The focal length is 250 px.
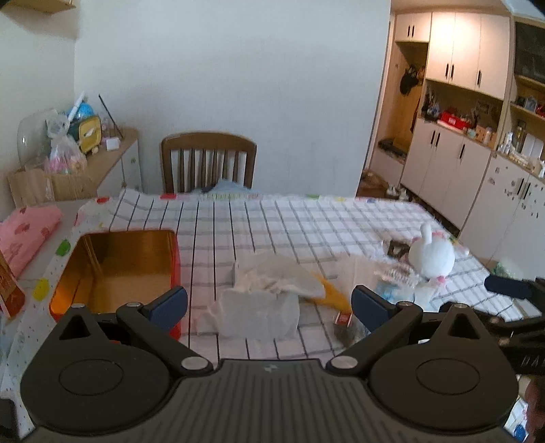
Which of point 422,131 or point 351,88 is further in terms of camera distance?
point 422,131

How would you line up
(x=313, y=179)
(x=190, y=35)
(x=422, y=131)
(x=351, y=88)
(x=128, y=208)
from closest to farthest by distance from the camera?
1. (x=128, y=208)
2. (x=190, y=35)
3. (x=351, y=88)
4. (x=313, y=179)
5. (x=422, y=131)

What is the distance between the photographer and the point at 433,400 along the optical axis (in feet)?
0.12

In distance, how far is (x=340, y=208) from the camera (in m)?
0.67

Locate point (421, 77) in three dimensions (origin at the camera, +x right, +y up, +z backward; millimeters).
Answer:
(1831, 1819, -2302)

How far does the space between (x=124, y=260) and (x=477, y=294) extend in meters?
0.74

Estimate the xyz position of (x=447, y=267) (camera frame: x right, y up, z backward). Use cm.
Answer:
(35.9, -8.2, -42.2)

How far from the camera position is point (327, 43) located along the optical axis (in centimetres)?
103.3

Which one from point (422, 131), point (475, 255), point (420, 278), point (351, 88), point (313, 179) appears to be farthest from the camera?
point (422, 131)

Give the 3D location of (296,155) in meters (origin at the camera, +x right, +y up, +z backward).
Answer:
(0.141, 0.392, -1.357)

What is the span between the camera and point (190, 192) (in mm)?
1235

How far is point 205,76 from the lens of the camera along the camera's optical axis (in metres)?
1.02

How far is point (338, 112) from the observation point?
4.152 feet

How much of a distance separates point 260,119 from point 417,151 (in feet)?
6.55

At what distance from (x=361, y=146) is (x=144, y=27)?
135.4 centimetres

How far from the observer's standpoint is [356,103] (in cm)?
125.6

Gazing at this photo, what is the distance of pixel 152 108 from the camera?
102.9 cm

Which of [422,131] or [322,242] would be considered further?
[422,131]

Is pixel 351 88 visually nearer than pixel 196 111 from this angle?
No

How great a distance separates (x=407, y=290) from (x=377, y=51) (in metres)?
1.36

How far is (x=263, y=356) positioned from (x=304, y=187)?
4.140 ft

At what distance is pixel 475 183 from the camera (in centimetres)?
166.2

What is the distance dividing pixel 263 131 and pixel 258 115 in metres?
0.09
